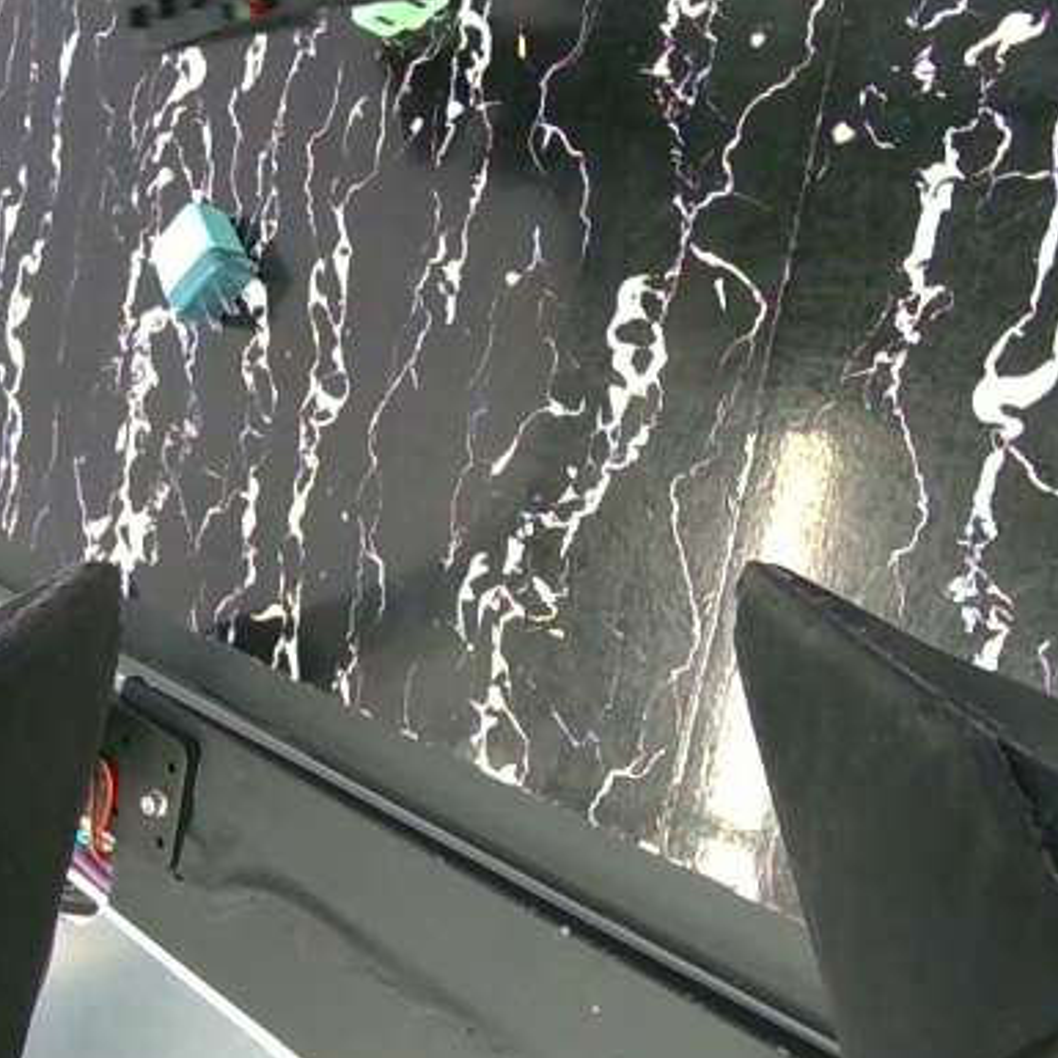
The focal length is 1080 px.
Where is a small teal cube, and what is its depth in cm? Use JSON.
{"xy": [201, 267], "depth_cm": 52.1}
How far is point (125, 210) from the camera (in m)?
0.61
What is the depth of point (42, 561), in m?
0.64
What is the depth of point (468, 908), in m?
0.43
